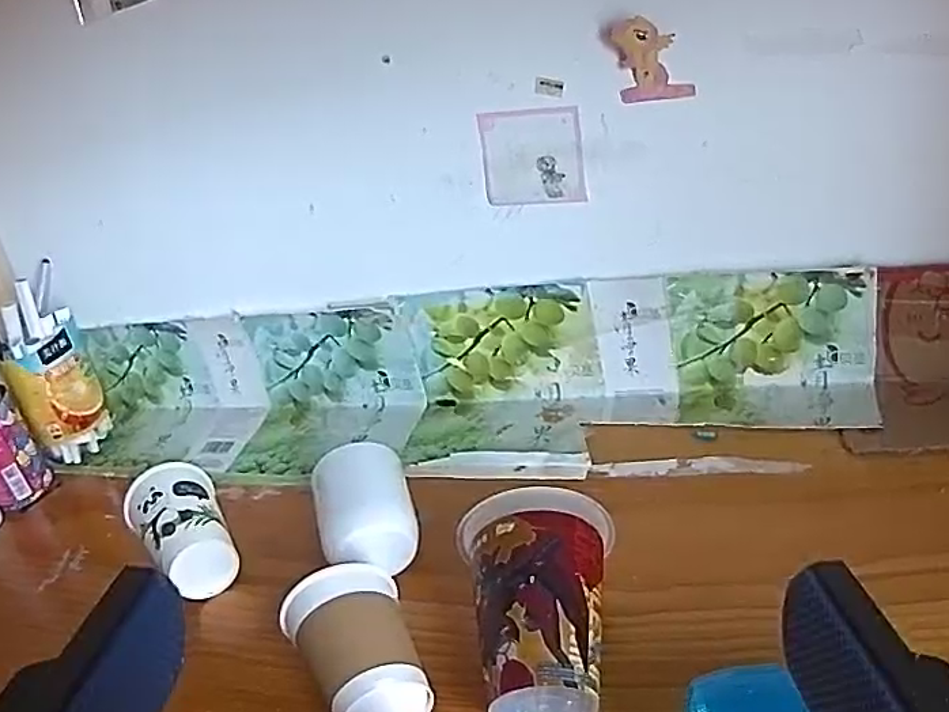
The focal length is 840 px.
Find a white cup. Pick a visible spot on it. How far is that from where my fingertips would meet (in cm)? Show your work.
Where the fingertips would meet: pixel (494, 574), depth ≈ 12.9 cm
White cup: pixel (365, 508), depth ≈ 53.0 cm
Ahead = object depth - fingertip depth = 53.0 - 12.9 = 40.1 cm
Right of the fingertips ≈ -8.0 cm
Down from the fingertips ≈ 7.0 cm
Straight-line distance = √(ahead² + right² + down²) = √(40.1² + (-8.0)² + 7.0²) = 41.5 cm
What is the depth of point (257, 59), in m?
0.594
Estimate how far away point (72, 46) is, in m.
0.623
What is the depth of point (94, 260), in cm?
73.4
